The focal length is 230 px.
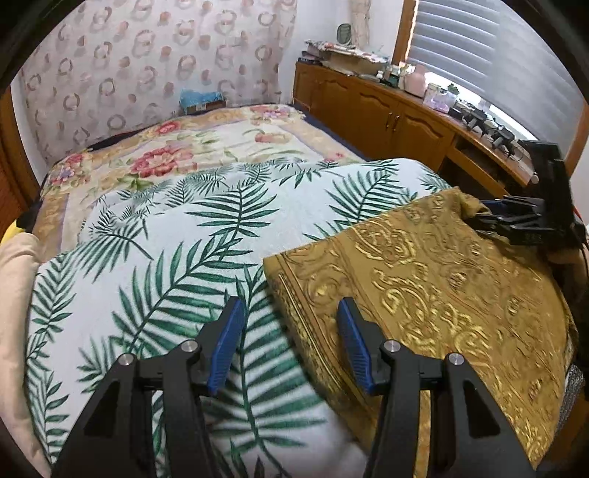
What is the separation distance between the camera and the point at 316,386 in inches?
4.43

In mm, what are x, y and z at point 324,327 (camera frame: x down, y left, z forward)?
(48, -18, 123)

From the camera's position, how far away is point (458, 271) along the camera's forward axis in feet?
0.53

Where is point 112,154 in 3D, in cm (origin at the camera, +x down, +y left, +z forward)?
(-42.0, 83.6, 74.2)

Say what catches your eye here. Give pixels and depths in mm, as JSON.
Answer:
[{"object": "gold-patterned cloth", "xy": [434, 279], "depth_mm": 155}, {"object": "wooden cabinet", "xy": [387, 110], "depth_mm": 1112}, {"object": "floral bedspread", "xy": [154, 146], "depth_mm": 782}, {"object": "palm-leaf blanket", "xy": [183, 235], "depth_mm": 168}]

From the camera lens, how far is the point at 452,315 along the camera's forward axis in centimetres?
13.2

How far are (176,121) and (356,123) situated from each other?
1152 millimetres

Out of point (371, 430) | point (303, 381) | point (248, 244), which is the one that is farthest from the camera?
point (248, 244)

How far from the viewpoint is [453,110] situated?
0.94 metres

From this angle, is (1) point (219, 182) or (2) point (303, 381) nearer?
(2) point (303, 381)

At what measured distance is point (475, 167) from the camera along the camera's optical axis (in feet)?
2.60

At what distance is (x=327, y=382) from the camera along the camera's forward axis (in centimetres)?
10.6

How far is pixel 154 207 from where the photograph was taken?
18.95 inches

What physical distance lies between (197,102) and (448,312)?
1.82m

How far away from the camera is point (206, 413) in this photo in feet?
0.31

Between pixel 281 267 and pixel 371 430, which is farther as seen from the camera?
pixel 281 267

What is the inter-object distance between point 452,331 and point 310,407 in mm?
109

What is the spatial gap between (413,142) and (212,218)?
1.29 metres
